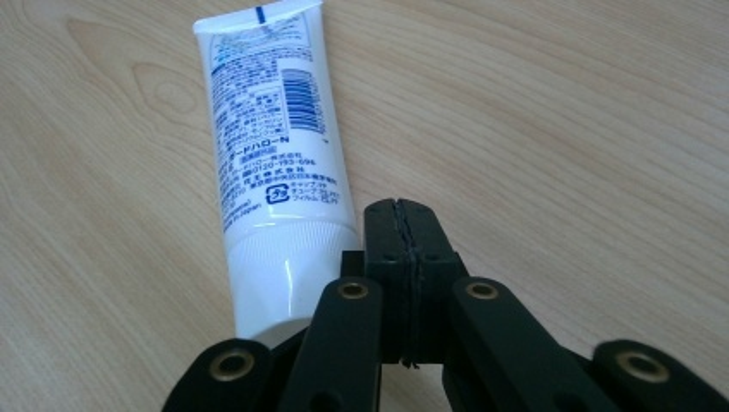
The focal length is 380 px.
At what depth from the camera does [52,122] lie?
168 millimetres

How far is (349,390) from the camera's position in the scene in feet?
0.157

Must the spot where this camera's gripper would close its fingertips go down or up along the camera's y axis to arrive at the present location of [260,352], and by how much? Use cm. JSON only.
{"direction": "down", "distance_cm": 1.6}

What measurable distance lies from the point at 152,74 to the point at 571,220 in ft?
0.628

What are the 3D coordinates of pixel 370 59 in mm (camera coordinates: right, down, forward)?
(3, -67, 170)

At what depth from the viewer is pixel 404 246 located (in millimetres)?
82

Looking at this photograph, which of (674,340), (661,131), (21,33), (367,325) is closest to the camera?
(367,325)

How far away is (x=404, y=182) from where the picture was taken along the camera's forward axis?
14.3cm

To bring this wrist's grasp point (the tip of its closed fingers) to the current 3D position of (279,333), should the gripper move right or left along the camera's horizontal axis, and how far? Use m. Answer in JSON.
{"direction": "left", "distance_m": 0.029}

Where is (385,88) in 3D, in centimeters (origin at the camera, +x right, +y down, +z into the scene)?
(1.0, -5.1, 16.2)

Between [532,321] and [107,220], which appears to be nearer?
[532,321]

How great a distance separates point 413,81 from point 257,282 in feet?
0.349

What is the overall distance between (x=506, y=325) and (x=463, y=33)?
0.151 meters

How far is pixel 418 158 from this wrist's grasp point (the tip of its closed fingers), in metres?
0.044

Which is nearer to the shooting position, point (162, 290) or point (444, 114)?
point (162, 290)

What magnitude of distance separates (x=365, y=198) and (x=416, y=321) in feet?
0.234

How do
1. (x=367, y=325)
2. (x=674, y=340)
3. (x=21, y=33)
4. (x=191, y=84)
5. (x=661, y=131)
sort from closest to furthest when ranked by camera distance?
(x=367, y=325) → (x=674, y=340) → (x=661, y=131) → (x=191, y=84) → (x=21, y=33)

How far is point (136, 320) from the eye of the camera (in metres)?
0.129

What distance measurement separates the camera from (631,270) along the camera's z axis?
12.4cm

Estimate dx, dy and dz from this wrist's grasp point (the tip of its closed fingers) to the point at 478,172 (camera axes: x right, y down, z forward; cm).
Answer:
(3.5, -1.9, 3.0)

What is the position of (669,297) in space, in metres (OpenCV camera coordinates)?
(0.098, 0.030, 0.119)

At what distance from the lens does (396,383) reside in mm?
110

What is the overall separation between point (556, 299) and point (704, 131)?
93 mm

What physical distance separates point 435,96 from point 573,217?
0.072 meters

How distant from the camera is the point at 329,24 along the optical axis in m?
0.180

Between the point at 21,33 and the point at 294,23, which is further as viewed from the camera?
the point at 21,33

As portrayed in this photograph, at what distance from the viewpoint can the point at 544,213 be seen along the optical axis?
0.440 feet
